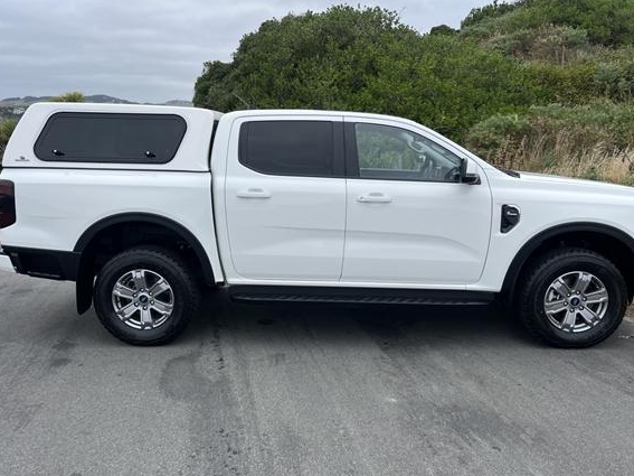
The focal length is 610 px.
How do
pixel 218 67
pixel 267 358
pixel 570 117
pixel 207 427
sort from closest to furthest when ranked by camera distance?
1. pixel 207 427
2. pixel 267 358
3. pixel 570 117
4. pixel 218 67

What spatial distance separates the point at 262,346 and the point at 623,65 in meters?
14.0

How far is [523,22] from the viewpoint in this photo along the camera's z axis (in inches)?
971

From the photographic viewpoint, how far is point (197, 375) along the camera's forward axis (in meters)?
4.55

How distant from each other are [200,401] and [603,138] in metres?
8.97

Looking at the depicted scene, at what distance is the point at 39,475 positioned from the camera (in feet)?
10.6

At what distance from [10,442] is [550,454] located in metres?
3.13

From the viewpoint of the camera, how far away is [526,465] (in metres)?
3.32

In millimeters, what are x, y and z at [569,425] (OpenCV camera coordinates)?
(1587, 1172, 3783)

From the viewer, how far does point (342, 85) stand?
17.5 metres

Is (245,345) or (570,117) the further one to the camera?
(570,117)

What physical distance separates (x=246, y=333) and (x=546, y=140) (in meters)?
7.80

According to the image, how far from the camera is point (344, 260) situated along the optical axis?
16.3 ft

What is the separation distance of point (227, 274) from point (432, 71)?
1214 cm

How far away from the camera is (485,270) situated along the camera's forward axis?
4.98 meters

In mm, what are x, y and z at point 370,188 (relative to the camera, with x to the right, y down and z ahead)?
(435, -398, 4905)

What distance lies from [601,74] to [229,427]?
49.7 ft

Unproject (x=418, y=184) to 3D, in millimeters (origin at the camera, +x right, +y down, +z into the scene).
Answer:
(829, -437, 4930)

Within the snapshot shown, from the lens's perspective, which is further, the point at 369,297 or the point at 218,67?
the point at 218,67

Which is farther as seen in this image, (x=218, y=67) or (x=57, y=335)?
(x=218, y=67)

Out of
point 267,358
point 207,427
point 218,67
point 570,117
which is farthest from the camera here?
point 218,67

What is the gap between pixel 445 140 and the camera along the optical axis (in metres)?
5.06

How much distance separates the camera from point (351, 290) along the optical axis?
5.05 metres
